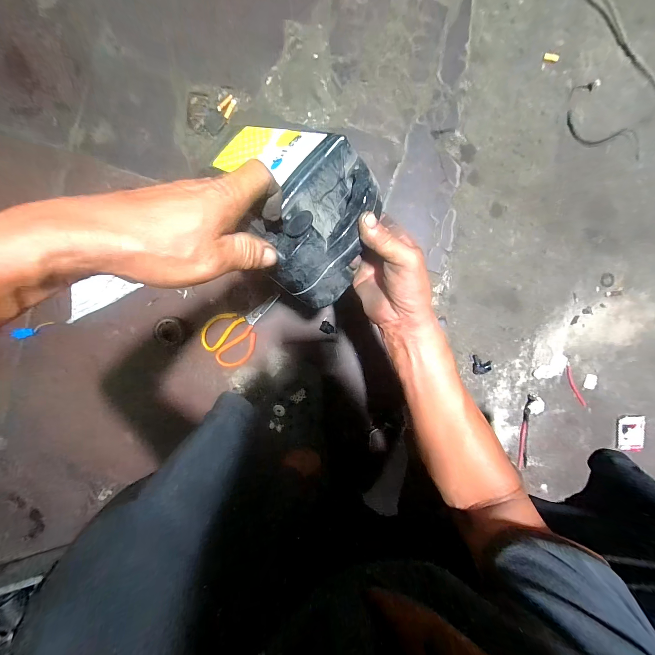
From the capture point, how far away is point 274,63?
1.702 ft

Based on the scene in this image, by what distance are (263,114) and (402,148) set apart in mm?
271

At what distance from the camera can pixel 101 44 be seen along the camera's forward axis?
52.5cm

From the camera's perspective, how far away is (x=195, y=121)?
0.538 metres

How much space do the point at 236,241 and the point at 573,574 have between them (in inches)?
12.88

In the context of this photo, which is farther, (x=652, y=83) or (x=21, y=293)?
(x=652, y=83)

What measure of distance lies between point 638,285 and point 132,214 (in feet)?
2.839

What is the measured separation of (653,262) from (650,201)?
4.87 inches

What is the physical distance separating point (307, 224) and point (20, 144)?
71.8 cm

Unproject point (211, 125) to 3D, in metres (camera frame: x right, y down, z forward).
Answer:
(-0.222, -0.389, 0.541)

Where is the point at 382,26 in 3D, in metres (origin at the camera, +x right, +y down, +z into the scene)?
(0.099, -0.542, 0.506)

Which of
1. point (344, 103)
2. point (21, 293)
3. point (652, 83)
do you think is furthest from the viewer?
point (652, 83)

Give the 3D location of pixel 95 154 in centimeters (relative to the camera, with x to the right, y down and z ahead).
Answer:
(-44.2, -32.9, 53.5)

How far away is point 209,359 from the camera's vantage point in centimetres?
56.5

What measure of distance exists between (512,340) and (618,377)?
252 mm

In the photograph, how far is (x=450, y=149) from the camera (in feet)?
1.716

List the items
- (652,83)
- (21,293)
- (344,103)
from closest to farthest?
(21,293) < (344,103) < (652,83)

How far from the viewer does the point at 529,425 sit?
0.588m

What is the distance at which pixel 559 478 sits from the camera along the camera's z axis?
0.583 meters

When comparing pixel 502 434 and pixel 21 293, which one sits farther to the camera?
pixel 502 434

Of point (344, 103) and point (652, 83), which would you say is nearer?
point (344, 103)

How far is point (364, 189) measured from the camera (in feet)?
0.873

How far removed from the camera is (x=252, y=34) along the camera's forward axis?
0.515 meters
